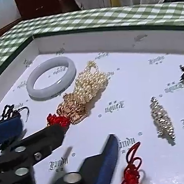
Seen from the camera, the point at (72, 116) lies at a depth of 192 mm.
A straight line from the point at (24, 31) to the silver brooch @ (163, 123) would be 499 mm long.
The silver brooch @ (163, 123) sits 150 mm from the camera.
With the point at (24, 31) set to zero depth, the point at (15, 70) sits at -247 mm.
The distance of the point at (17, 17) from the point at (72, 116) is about 2497 mm.
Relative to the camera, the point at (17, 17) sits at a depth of 2298 mm.
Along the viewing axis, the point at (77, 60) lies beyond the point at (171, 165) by 139 mm.
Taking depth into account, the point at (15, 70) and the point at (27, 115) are 95 mm apart.
